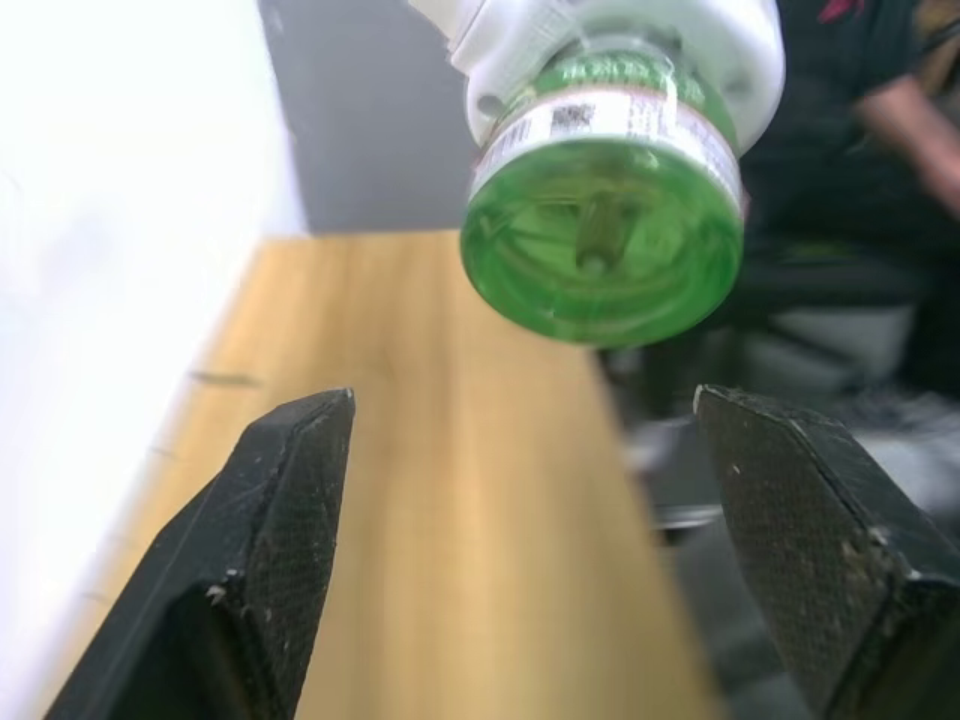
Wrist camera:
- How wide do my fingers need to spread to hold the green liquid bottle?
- 1.7 inches
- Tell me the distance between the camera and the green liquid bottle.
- 4.0 inches
